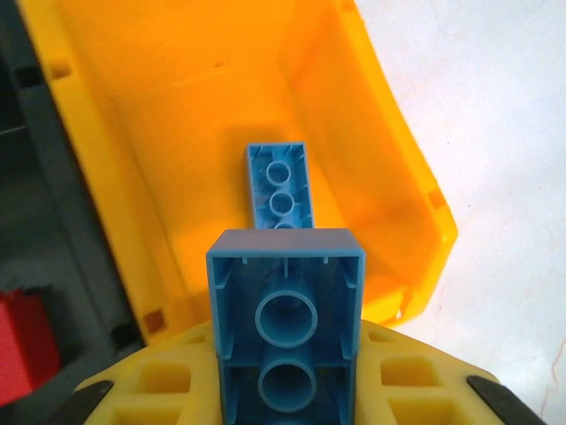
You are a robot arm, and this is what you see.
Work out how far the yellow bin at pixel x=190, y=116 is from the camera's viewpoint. The camera is separated from the yellow bin at pixel x=190, y=116 by 19.6 cm.
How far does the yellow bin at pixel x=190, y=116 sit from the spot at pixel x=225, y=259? Going straight from the spot at pixel x=225, y=259 to the yellow bin at pixel x=190, y=116 covers 14.4 cm.
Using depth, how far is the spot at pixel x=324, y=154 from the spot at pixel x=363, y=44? The segment joining the spot at pixel x=324, y=154 and the spot at pixel x=363, y=44 has a length of 6.8 cm.
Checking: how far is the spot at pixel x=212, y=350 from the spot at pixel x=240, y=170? The direct distance between the spot at pixel x=212, y=350 and the spot at pixel x=240, y=170 works out to 13.5 cm.
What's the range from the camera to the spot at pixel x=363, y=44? The distance between the lens and the spot at pixel x=363, y=44 is 14.3 cm.
